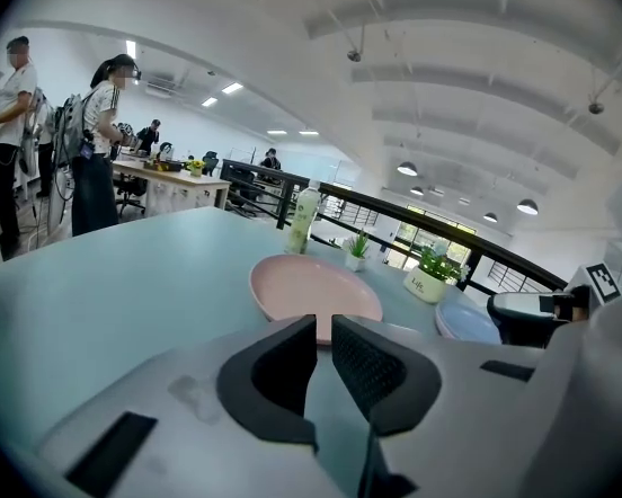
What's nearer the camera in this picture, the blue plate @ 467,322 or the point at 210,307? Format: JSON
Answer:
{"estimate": "point at 210,307"}
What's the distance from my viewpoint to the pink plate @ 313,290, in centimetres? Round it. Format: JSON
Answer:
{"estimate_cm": 35}
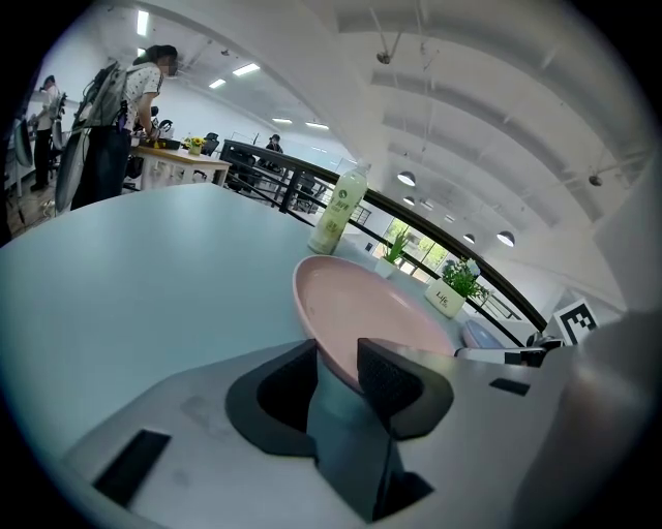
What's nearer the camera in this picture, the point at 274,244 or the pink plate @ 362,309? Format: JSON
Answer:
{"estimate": "pink plate @ 362,309"}
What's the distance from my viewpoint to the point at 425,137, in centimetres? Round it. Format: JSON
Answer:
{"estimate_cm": 311}
